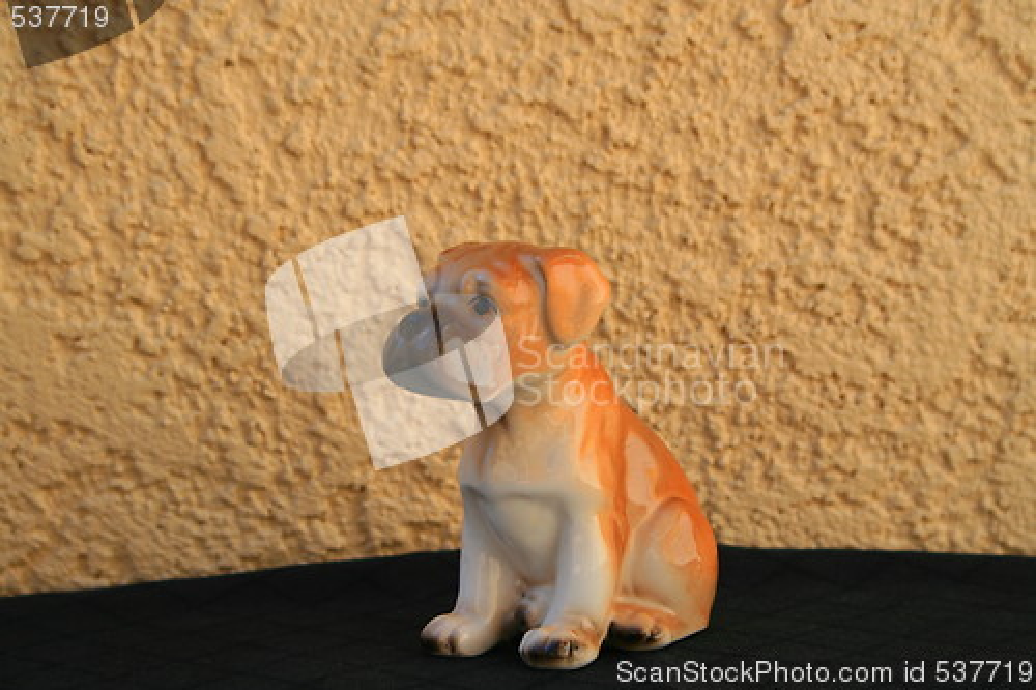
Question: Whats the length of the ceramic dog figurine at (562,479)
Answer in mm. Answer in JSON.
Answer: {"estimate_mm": 100}

